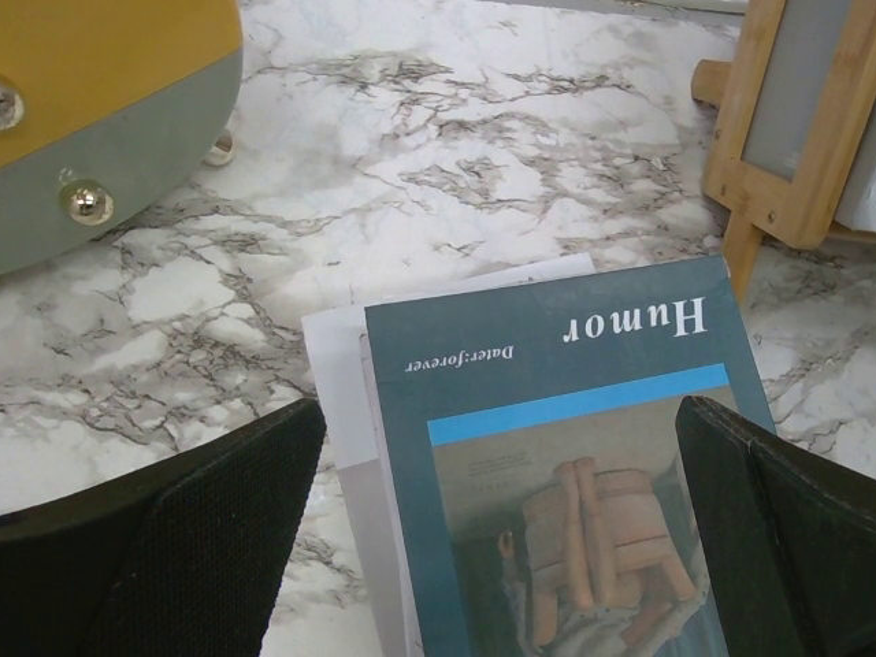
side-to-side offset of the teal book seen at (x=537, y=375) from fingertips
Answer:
Right: 0.012 metres.
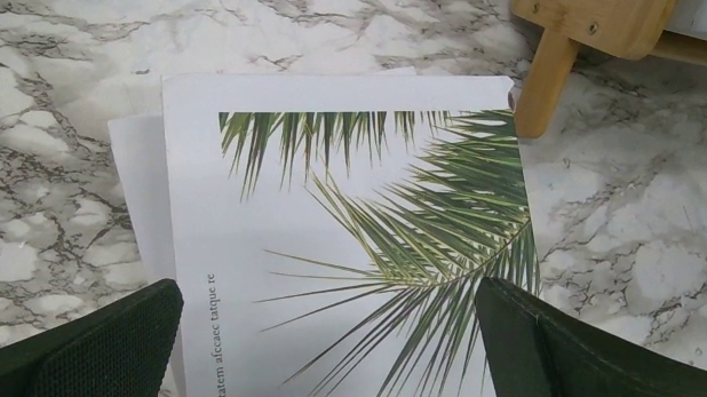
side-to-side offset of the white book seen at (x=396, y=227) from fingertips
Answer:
Right: 0.028 metres.
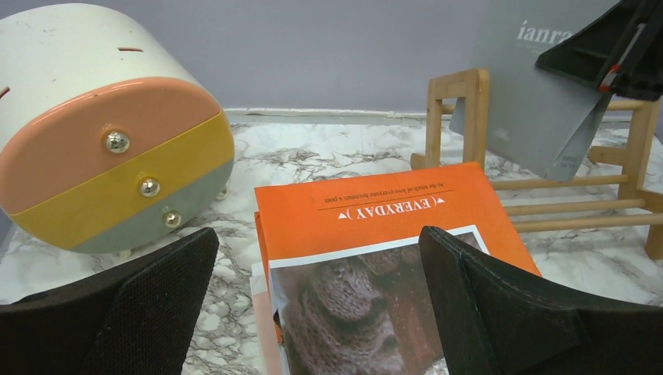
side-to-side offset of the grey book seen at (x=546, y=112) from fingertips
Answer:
Right: 0.215 metres.
